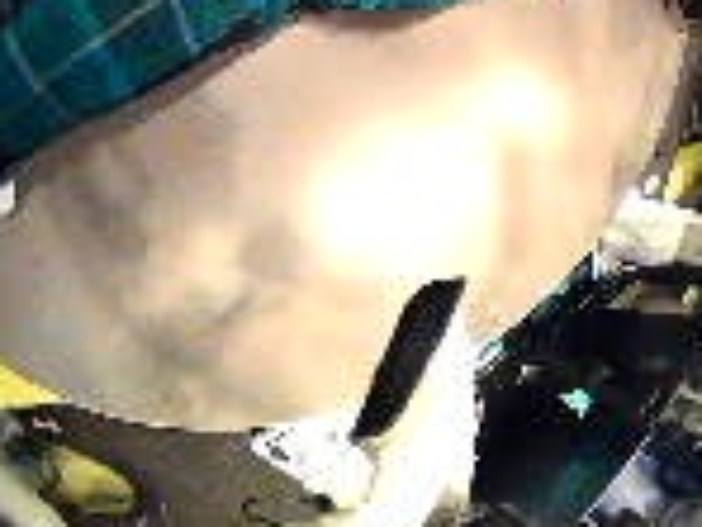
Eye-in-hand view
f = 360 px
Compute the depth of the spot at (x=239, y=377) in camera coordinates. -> 221 mm.
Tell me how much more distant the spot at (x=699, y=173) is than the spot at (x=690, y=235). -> 1575 mm.
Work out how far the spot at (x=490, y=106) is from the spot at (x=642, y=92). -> 243 mm.
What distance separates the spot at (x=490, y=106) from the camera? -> 204 mm.
